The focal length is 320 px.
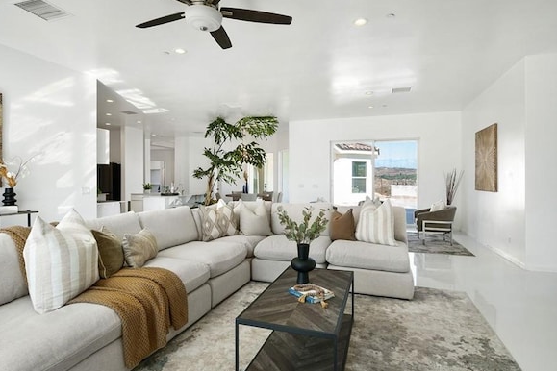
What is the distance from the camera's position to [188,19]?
228 centimetres

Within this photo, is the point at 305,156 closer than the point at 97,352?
No

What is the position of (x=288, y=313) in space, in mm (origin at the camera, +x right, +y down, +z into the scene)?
(56, 757, 1902)

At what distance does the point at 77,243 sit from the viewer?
208cm

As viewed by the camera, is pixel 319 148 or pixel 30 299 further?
pixel 319 148

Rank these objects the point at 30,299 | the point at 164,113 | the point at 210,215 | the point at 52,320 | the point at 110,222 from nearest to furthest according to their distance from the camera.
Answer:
the point at 52,320 → the point at 30,299 → the point at 110,222 → the point at 210,215 → the point at 164,113

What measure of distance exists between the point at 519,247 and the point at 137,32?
18.5 feet

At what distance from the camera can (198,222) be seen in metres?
3.98

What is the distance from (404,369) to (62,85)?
5.11 m

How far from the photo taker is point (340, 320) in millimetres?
1822

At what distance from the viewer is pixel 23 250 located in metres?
2.00

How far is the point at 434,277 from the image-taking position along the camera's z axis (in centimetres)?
407

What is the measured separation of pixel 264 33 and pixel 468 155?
5.61 meters

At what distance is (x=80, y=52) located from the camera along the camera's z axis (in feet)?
12.8

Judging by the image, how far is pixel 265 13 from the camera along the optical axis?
7.66 ft

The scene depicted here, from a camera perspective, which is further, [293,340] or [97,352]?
[293,340]

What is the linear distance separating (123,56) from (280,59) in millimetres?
2026

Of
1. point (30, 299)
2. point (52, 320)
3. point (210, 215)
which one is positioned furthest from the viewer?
point (210, 215)

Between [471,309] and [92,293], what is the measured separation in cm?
317

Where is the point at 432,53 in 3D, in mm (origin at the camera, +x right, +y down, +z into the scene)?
(1931, -1663, 4056)

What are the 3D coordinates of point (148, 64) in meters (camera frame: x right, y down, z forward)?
(-1.81, -1.68, 4.42)

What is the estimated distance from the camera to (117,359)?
1871 millimetres

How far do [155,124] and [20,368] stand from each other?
8.30 metres
